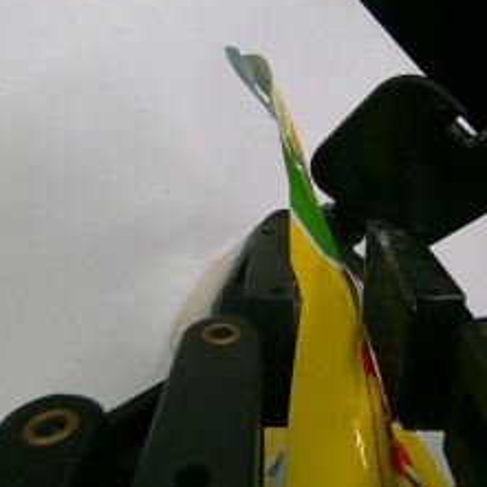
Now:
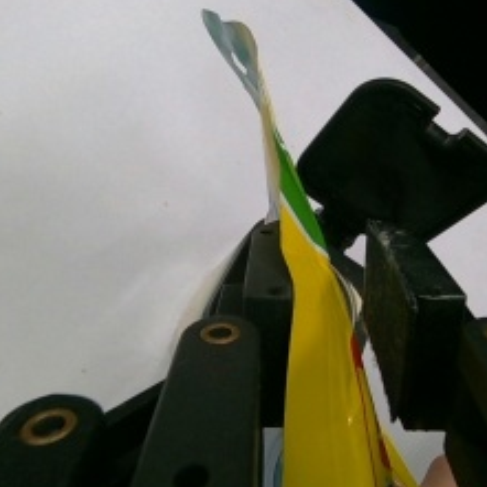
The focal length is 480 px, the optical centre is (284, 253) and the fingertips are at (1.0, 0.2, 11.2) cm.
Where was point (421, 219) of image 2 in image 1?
[436, 218]
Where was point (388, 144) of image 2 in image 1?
[409, 142]
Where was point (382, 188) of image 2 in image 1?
[397, 186]
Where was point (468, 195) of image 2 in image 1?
[485, 195]
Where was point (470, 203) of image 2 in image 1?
[486, 204]
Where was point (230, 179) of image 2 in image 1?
[232, 170]
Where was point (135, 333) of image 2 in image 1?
[135, 324]
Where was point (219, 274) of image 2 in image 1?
[221, 268]
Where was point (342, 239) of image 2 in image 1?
[351, 235]
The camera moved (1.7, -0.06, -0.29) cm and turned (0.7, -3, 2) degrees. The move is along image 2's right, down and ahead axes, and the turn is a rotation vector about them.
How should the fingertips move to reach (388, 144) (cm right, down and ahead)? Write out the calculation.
Match in image 1: (409, 142)
Lens distortion: small
Without the rotation = (409, 142) rotated by (-0.7, 3, -2) degrees = (432, 142)
Parallax in x = 432 - 388 = 44 px
Pixels from centre = 432 - 284 = 148 px
Depth = (focal length · move right - pixels from centre · move ahead) / parallax = (480 · 1.7 - 148 · (-0.29)) / 44 = (816 - (-42.92)) / 44 = 858.92 / 44 = 19.5 cm
Right of the camera = (x - centre x) · depth / focal length = (388 - 284) · 19.5 / 480 = 4.2 cm
Down from the camera = (y - centre y) · depth / focal length = (144 - 253) · 19.5 / 480 = -4.4 cm
Offset = (right, down, depth) - fingertips = (4.2, -4.4, 19.5) - (1.0, 0.2, 11.2) = (3.2, -4.6, 8.3) cm
Between the fingers? no
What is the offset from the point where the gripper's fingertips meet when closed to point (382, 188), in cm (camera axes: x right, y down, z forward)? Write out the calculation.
Match in image 1: (397, 186)
Lens distortion: small
Without the rotation = (397, 186) rotated by (-0.7, 3, -2) degrees = (421, 187)
Parallax in x = 421 - 382 = 39 px
Pixels from centre = 421 - 284 = 137 px
Depth = (focal length · move right - pixels from centre · move ahead) / parallax = (480 · 1.7 - 137 · (-0.29)) / 39 = (816 - (-39.73)) / 39 = 855.73 / 39 = 21.9 cm
Right of the camera = (x - centre x) · depth / focal length = (382 - 284) · 21.9 / 480 = 4.5 cm
Down from the camera = (y - centre y) · depth / focal length = (188 - 253) · 21.9 / 480 = -3.0 cm
Offset = (right, down, depth) - fingertips = (4.5, -3.0, 21.9) - (1.0, 0.2, 11.2) = (3.5, -3.2, 10.7) cm
Between the fingers? no
